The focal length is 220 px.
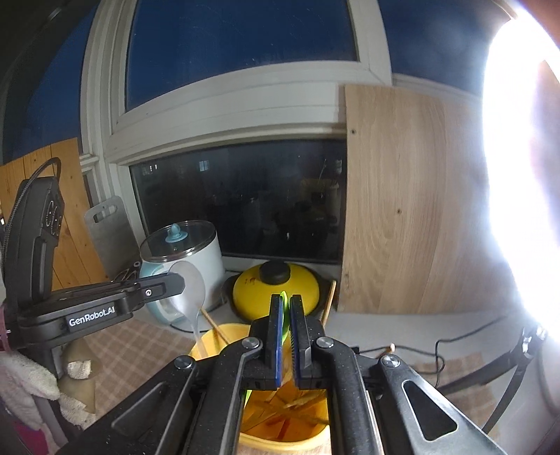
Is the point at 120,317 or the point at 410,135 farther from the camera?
the point at 410,135

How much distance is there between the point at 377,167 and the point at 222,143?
313mm

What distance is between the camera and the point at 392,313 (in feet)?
1.254

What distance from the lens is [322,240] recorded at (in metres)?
0.497

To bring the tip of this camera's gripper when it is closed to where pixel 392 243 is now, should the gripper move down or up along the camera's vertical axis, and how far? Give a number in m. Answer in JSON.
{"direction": "up", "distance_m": 0.037}

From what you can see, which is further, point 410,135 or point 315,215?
point 315,215

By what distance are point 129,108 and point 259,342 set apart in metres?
0.661

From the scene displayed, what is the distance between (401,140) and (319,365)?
0.337m

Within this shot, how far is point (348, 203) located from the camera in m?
0.332

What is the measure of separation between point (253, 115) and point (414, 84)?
1.067 ft

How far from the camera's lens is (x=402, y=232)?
323 millimetres

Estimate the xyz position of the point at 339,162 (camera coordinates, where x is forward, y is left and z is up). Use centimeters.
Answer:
(40.3, -11.6, 16.3)

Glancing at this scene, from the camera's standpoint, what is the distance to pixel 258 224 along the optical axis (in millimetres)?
516

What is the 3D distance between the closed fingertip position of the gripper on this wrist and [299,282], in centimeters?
22.1

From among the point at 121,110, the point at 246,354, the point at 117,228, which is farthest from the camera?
the point at 117,228

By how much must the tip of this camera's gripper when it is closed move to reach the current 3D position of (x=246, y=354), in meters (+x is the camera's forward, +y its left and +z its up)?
(-0.058, 0.014, -0.004)

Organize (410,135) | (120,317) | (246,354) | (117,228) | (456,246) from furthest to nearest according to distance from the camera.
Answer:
(117,228), (456,246), (410,135), (120,317), (246,354)

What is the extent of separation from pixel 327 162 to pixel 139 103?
0.510m

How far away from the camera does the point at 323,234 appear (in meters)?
0.489

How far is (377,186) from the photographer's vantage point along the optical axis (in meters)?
0.309

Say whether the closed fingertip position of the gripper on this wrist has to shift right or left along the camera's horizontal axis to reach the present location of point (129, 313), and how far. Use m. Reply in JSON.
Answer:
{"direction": "left", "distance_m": 0.100}

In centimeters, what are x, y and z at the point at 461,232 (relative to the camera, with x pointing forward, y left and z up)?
(29.0, -32.6, 2.1)

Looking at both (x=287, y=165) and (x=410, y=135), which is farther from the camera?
(x=287, y=165)

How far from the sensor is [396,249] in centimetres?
33.6

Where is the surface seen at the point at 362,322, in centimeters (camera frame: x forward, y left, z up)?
(37.6, -15.6, -15.2)

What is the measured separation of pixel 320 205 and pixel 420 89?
0.340m

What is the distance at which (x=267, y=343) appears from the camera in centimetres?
7.9
